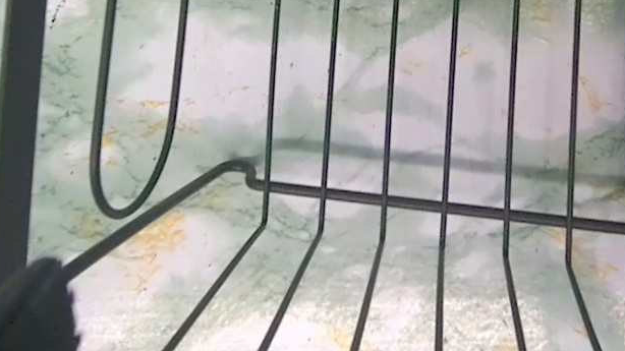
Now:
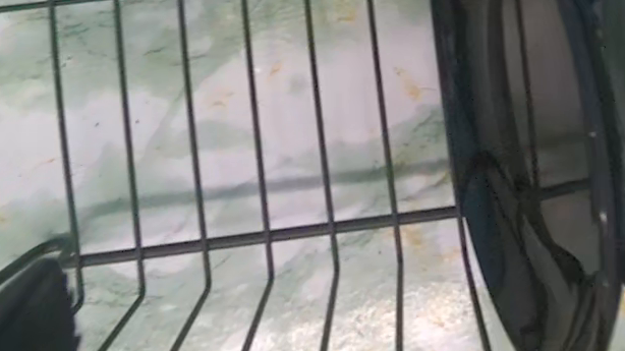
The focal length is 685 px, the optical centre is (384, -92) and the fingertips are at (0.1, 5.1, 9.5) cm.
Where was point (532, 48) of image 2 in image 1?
out of view
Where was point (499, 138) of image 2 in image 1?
out of view
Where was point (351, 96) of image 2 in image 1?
[531, 93]
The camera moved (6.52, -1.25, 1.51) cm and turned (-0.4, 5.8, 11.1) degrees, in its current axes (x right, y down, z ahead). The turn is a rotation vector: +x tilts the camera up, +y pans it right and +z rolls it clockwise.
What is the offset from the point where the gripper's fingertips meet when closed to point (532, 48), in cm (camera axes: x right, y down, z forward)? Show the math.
In image 1: out of view, so can't triangulate
Depth: about 19.2 cm
Right of the camera: about 4.1 cm
Down from the camera: about 3.7 cm
Offset = (right, down, depth) - fingertips = (4.1, 3.7, 19.2) - (0.1, 5.1, 9.5) = (4.0, -1.4, 9.7) cm
Between the fingers? no
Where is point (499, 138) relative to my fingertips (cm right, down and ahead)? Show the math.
In image 1: out of view, so can't triangulate
Depth: about 23.2 cm
Right of the camera: about 3.9 cm
Down from the camera: about 7.3 cm
Offset = (right, down, depth) - fingertips = (3.9, 7.3, 23.2) - (0.1, 5.1, 9.5) = (3.8, 2.2, 13.7) cm
Between the fingers? no
